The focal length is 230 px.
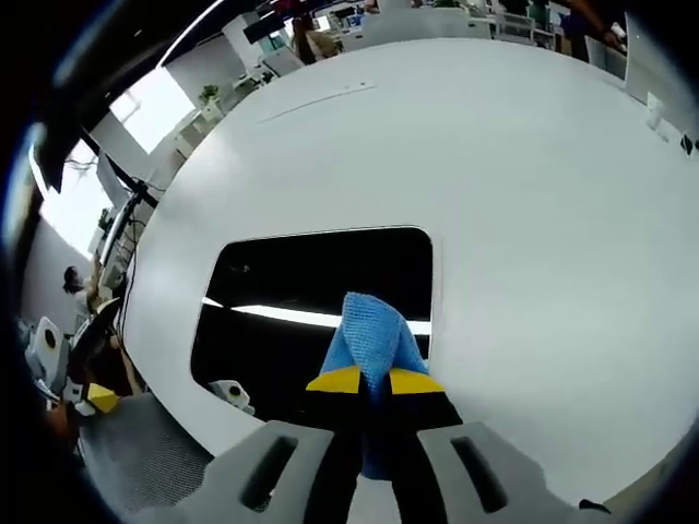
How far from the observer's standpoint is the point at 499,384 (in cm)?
10.7

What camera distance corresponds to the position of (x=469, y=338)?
4.93 inches

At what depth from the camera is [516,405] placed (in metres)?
0.097

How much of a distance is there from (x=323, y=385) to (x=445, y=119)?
0.986 feet

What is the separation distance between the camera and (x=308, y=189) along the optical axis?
0.236 m

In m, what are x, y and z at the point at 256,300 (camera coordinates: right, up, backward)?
(-0.091, -0.030, -0.182)

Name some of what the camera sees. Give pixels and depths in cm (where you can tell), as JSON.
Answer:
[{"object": "mirror", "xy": [317, 295]}, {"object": "blue cleaning cloth", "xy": [374, 333], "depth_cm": 10.2}]

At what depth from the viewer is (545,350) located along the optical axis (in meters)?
0.104

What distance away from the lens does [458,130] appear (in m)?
0.215

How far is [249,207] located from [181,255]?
0.502 ft

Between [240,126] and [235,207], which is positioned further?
[240,126]

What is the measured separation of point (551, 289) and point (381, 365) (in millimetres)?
127

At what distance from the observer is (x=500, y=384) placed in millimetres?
106

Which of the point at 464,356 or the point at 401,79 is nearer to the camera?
the point at 464,356

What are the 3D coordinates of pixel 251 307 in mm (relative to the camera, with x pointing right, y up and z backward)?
(-95, -36, -180)

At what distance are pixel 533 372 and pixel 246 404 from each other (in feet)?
0.681

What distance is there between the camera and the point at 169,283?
26.3 centimetres

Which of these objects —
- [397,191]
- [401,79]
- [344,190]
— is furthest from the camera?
[401,79]
